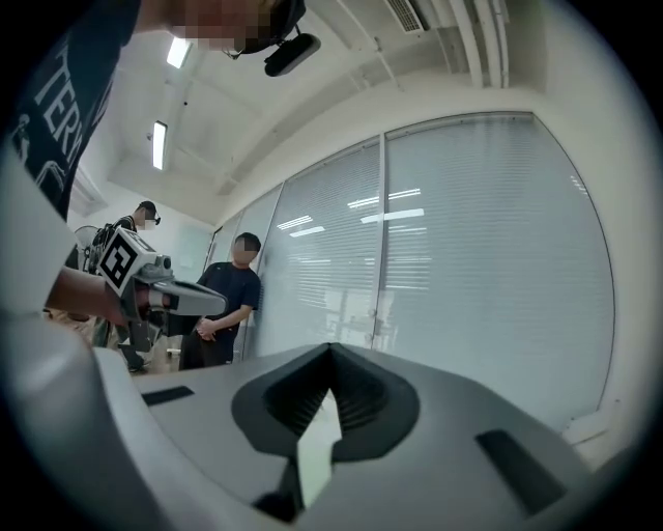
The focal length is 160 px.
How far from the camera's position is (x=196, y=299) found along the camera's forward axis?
0.525 feet

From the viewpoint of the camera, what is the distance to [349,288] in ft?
2.41

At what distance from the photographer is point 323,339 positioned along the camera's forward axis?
0.74 metres

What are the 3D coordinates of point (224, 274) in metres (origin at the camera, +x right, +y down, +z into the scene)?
(-0.754, 0.071, 0.964)

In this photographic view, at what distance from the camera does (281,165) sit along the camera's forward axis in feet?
5.70

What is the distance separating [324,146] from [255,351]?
6.179 ft

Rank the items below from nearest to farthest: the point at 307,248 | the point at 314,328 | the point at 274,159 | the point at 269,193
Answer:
1. the point at 314,328
2. the point at 307,248
3. the point at 269,193
4. the point at 274,159

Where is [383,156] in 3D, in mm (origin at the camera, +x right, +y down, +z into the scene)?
(306, -643, 799)

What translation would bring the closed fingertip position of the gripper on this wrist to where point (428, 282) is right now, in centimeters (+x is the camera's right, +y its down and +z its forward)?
(37.1, 1.7, 43.1)

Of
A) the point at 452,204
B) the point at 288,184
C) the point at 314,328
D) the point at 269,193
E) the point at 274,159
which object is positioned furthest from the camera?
the point at 274,159

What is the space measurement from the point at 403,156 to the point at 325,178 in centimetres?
56.5

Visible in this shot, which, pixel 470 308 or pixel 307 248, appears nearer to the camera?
pixel 470 308

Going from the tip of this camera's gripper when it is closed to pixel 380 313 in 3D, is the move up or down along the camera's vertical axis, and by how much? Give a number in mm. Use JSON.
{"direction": "down", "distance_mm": 154}

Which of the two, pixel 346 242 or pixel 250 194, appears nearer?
pixel 346 242

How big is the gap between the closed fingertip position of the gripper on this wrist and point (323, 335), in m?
0.71

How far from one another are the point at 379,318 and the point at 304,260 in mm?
578

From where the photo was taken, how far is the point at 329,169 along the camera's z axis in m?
1.08

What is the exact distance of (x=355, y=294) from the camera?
27.91 inches

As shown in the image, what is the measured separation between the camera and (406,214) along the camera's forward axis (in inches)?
25.83

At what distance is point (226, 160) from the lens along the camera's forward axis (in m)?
2.31

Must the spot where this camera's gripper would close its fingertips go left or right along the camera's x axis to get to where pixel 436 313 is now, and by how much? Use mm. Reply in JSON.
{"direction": "right", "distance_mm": 385}

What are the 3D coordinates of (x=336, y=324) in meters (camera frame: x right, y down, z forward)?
(0.018, 0.291, 0.729)

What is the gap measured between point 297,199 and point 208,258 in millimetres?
3033

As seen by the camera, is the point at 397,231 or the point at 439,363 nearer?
the point at 439,363

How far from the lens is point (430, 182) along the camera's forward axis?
24.04 inches

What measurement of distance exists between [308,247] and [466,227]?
32.97 inches

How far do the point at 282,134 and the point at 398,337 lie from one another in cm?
274.2
